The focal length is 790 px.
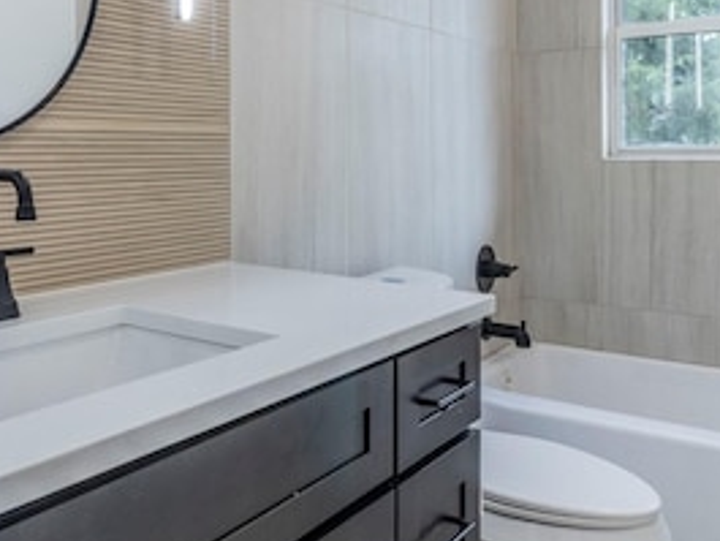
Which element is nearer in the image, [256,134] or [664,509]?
[256,134]

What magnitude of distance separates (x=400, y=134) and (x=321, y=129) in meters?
0.41

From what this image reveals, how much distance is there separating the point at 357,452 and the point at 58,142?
73 centimetres

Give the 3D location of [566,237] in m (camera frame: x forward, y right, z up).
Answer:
(3.11, 0.77, 0.14)

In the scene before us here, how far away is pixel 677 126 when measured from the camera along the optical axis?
115 inches

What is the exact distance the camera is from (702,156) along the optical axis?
9.37ft

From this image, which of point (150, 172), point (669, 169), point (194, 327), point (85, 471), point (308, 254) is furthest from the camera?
point (669, 169)

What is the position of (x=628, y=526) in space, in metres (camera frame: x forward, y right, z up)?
(1.76, 0.53, -0.50)

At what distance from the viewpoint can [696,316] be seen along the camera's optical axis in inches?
115

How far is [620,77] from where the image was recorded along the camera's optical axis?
3.01 meters

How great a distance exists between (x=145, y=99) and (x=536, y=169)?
6.46 feet

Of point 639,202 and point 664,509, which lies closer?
point 664,509

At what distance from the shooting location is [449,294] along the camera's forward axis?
4.53 ft

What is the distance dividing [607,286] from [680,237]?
0.31 meters

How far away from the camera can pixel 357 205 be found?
214 cm

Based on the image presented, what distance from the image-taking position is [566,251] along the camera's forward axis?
123 inches

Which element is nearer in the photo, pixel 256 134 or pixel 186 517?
pixel 186 517

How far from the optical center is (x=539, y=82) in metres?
3.07

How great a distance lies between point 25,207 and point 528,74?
2.40 metres

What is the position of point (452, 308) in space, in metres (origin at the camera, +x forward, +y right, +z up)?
(1.28, 0.14, -0.05)

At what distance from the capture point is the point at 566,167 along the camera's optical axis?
10.1ft

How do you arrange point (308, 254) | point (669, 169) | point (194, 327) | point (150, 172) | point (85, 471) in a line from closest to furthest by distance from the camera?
1. point (85, 471)
2. point (194, 327)
3. point (150, 172)
4. point (308, 254)
5. point (669, 169)

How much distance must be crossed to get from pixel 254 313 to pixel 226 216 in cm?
55
